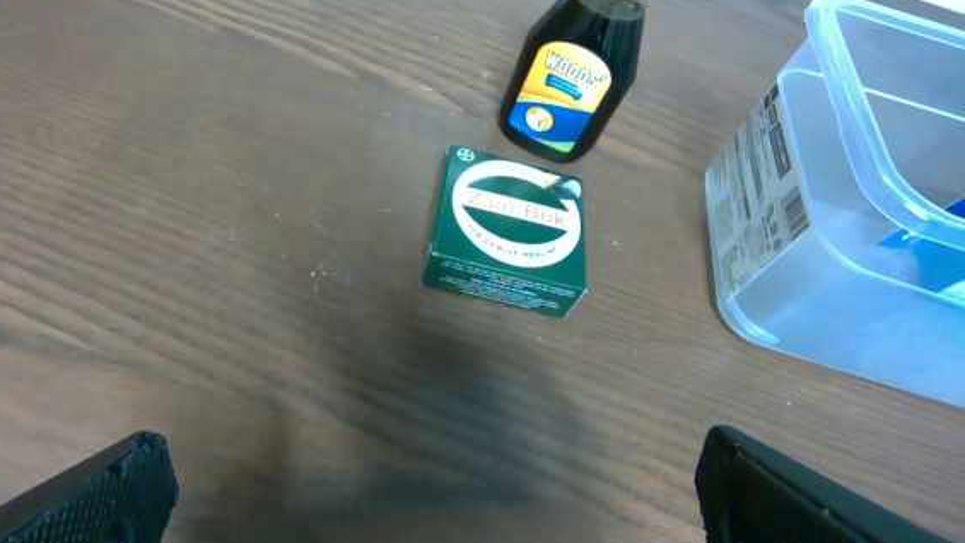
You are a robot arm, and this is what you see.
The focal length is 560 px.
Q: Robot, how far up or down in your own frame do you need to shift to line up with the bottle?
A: up 0.042 m
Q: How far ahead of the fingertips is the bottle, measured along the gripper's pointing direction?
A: approx. 0.190 m
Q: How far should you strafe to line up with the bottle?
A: right 0.069 m
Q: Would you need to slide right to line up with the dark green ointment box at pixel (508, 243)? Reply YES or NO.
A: YES
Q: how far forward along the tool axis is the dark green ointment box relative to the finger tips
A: approx. 0.134 m
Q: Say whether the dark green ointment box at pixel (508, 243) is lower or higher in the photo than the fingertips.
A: higher
